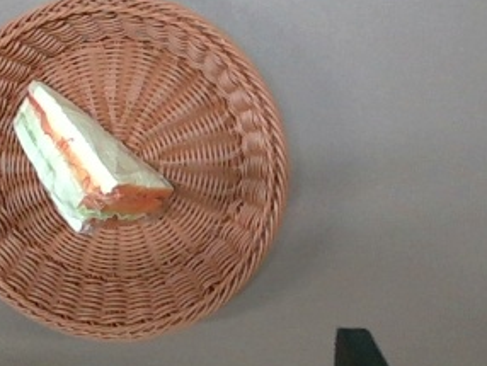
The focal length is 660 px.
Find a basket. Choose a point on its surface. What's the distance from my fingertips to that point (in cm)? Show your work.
Where the fingertips would meet: pixel (146, 337), depth: about 16.3 cm
Basket: pixel (135, 58), depth: about 57.3 cm
Ahead = object depth - fingertip depth = 57.3 - 16.3 = 41.0 cm
Right of the fingertips: about -4.0 cm
Down from the fingertips: about -11.1 cm
Straight-line distance = sqrt(ahead^2 + right^2 + down^2) = sqrt(41.0^2 + (-4.0)^2 + (-11.1)^2) = 42.7 cm
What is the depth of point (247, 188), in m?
0.570
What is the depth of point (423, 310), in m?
0.607
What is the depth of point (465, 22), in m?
0.573
